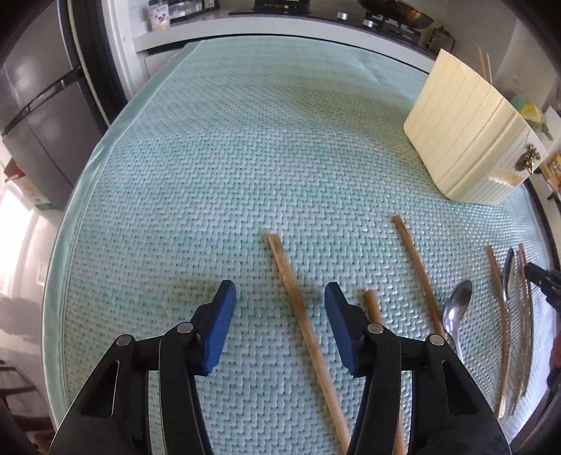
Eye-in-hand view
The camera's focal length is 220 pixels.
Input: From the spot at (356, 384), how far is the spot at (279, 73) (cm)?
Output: 35.5cm
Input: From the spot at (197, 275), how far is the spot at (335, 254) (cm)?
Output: 8.8cm
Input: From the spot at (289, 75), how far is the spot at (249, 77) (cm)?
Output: 5.7cm
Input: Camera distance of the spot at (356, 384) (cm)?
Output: 10.0cm
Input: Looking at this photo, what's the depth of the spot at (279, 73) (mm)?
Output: 250mm
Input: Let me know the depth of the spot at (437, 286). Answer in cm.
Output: 13.1cm
